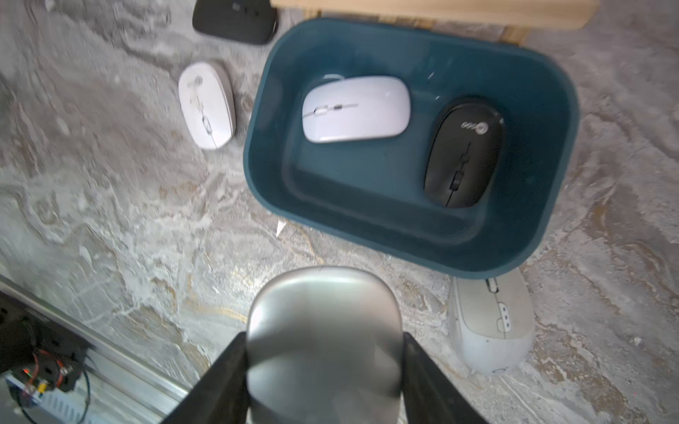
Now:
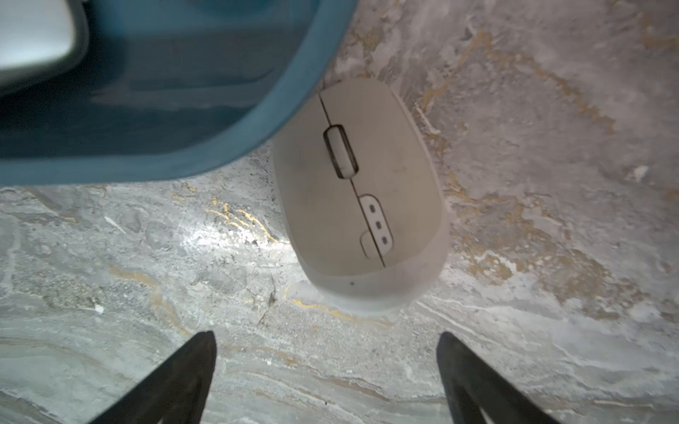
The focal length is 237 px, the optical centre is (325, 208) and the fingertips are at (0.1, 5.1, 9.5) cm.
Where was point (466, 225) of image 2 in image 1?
[537, 337]
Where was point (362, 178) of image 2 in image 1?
[500, 295]
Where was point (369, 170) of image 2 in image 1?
[503, 292]
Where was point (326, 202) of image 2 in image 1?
[481, 300]
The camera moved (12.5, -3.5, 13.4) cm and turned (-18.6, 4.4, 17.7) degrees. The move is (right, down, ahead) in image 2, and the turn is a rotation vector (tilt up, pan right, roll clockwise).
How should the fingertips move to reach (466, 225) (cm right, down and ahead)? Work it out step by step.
Same point in image 1: (537, 337)
Lens distortion: small
Without the rotation = (537, 337) rotated by (18.6, -4.4, -17.7) degrees = (508, 190)
Disparity in x = 508 - 466 = 42 px
Pixels from centre = 508 - 325 = 183 px
Depth = (focal length * move right - pixels from centre * move ahead) / disparity = (237 * 12.5 - 183 * 13.4) / 42 = (2962.5 - 2452.2) / 42 = 510.3 / 42 = 12.2 cm
Right of the camera = (x - centre x) * depth / focal length = (466 - 325) * 12.2 / 237 = 7.3 cm
Down from the camera = (y - centre y) * depth / focal length = (225 - 208) * 12.2 / 237 = 0.9 cm
Offset = (right, down, depth) - fingertips = (7.3, 0.9, 12.2) - (0.1, 5.1, 9.5) = (7.2, -4.2, 2.7) cm
Would the fingertips close on that exact spot? no
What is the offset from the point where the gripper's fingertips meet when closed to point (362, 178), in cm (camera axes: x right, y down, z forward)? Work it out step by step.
Same point in image 1: (500, 295)
Lens distortion: small
Without the rotation = (500, 295) rotated by (18.6, -4.4, -17.7) degrees = (474, 164)
Disparity in x = 474 - 362 = 112 px
Pixels from centre = 474 - 325 = 149 px
Depth = (focal length * move right - pixels from centre * move ahead) / disparity = (237 * 12.5 - 149 * 13.4) / 112 = (2962.5 - 1996.6) / 112 = 965.9 / 112 = 8.6 cm
Right of the camera = (x - centre x) * depth / focal length = (362 - 325) * 8.6 / 237 = 1.3 cm
Down from the camera = (y - centre y) * depth / focal length = (178 - 208) * 8.6 / 237 = -1.1 cm
Offset = (right, down, depth) - fingertips = (1.3, -1.1, 8.6) - (0.1, 5.1, 9.5) = (1.2, -6.2, -0.9) cm
Would the fingertips close on that exact spot? no
